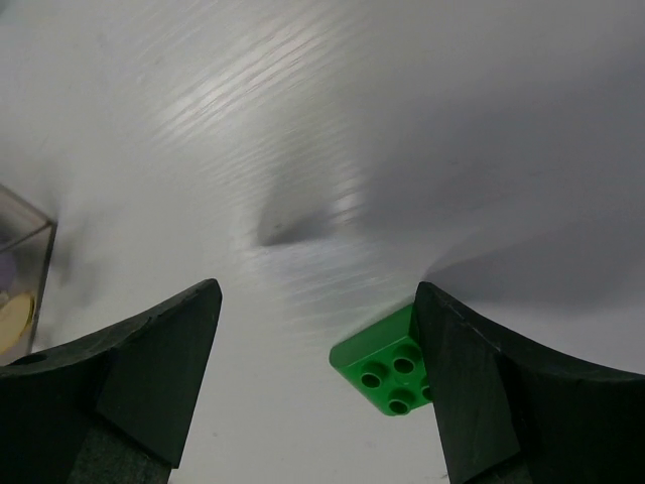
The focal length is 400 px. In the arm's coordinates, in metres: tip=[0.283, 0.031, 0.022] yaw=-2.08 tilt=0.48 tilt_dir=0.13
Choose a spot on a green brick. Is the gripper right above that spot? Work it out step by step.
Green brick: at (388, 368)
Going straight down, the gripper lands at: (326, 272)
Error right in the picture ~ 0.029 m
Error up in the picture ~ -0.030 m
Picture right, in the arm's axes = (cos(yaw), sin(yaw)) = (cos(-2.08), sin(-2.08)) = (-0.487, -0.873)
Picture up, in the arm's axes = (-sin(yaw), cos(yaw)) = (0.873, -0.487)
Move = error right * picture right + error up * picture up = 0.029 * (-0.487, -0.873) + (-0.030) * (0.873, -0.487) = (-0.040, -0.011) m
Target = tip + move = (0.283, 0.031) + (-0.040, -0.011) = (0.243, 0.020) m
Distance to move = sqrt((-0.040)**2 + (-0.011)**2) = 0.041 m
Lined up (within 0.02 m)? 0.041 >= 0.02, so no
